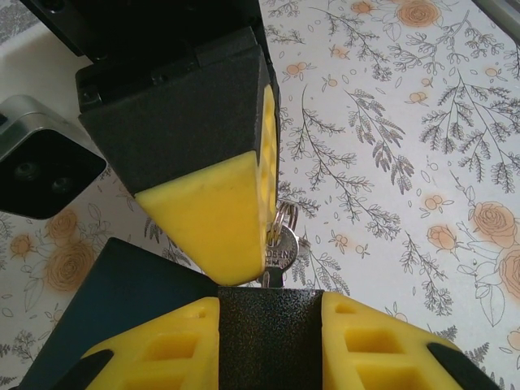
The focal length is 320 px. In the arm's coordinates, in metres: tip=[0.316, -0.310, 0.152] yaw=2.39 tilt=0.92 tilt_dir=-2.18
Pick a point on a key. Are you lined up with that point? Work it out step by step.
Key: at (282, 252)
Spot straight below the gripper: (268, 311)
Offset right in the image ≈ 0.005 m
Offset up in the image ≈ 0.018 m
Image right, in the arm's axes = (cos(yaw), sin(yaw)) = (cos(2.39), sin(2.39)) = (-0.731, 0.683)
Image up, in the arm's axes = (-sin(yaw), cos(yaw)) = (-0.683, -0.731)
Move = offset right · image right + offset up · image up = 0.005 · (-0.731, 0.683) + 0.018 · (-0.683, -0.731) = (-0.016, -0.010) m
Target = tip + move = (0.316, -0.310) + (-0.016, -0.010) = (0.300, -0.320) m
Distance to move = √((-0.016)² + (-0.010)²) = 0.019 m
Lined up (within 0.02 m)? 0.019 < 0.02, so yes
